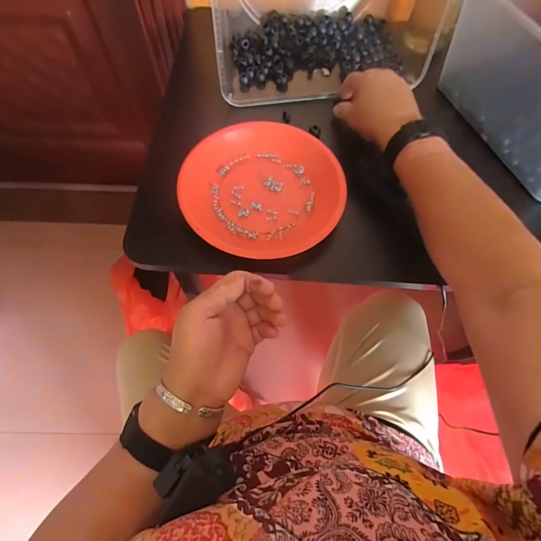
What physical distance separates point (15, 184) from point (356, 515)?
5.228ft

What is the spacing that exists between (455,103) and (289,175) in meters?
0.286

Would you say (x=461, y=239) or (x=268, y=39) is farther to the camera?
(x=268, y=39)

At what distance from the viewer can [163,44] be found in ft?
2.085

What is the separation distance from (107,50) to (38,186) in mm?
719

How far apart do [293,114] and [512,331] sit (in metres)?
0.394

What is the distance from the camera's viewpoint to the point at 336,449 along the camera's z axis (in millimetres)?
309

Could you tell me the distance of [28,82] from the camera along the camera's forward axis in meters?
0.967

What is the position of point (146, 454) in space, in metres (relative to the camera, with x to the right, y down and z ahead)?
(-0.096, 0.142, 0.260)

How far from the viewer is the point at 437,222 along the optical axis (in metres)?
0.340

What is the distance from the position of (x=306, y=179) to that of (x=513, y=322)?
0.270 metres

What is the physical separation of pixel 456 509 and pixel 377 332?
0.378 m

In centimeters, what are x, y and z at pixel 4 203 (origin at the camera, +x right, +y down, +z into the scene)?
(-101.2, -25.3, 127.8)

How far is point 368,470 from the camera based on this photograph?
0.245 metres

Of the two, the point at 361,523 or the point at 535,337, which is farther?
the point at 535,337

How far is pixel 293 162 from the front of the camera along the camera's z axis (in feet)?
1.454

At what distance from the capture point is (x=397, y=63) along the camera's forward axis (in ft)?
1.680

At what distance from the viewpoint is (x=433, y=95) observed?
52.7cm

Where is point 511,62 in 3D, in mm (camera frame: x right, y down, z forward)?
(332, -288, 464)

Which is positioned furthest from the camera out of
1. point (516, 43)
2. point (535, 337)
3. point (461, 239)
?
point (516, 43)

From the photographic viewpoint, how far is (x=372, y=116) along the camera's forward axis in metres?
0.389

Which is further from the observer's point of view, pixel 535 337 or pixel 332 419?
pixel 332 419

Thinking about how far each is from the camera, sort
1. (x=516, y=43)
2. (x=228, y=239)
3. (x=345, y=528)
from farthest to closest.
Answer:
(x=516, y=43), (x=228, y=239), (x=345, y=528)
